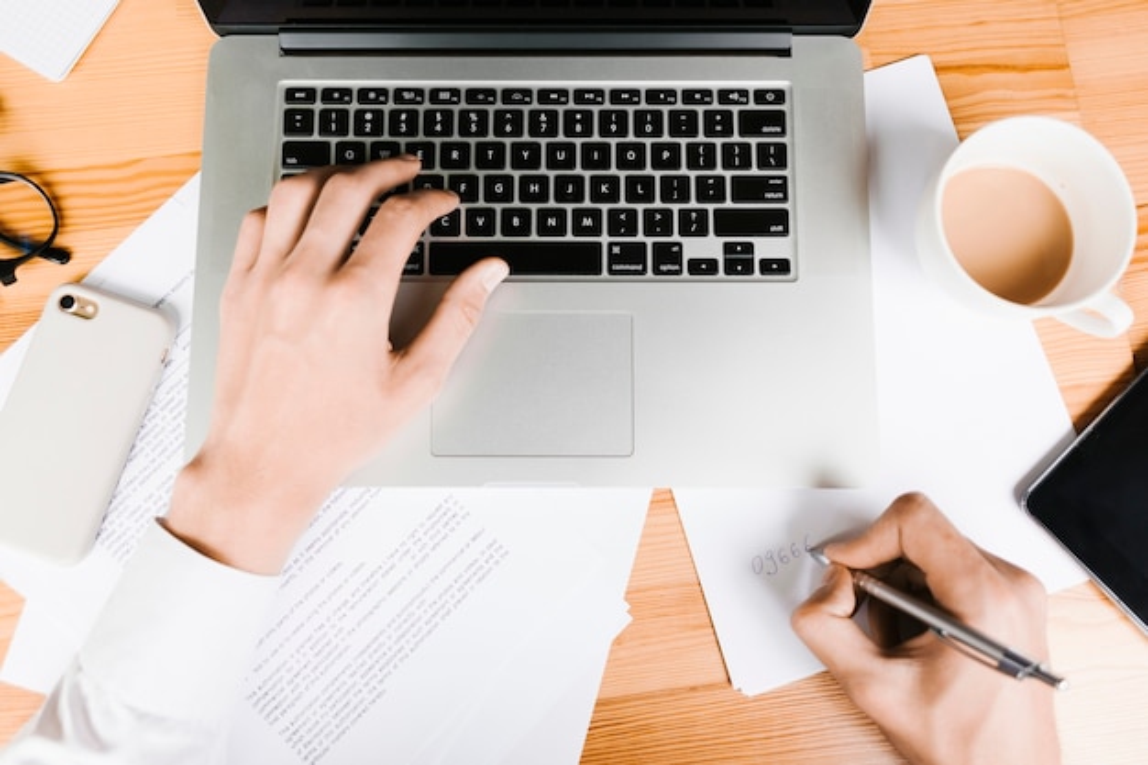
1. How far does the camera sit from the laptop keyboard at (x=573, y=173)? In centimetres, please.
68.3 cm
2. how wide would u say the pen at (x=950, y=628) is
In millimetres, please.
11 mm
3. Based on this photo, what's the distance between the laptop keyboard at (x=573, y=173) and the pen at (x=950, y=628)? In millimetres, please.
295 mm
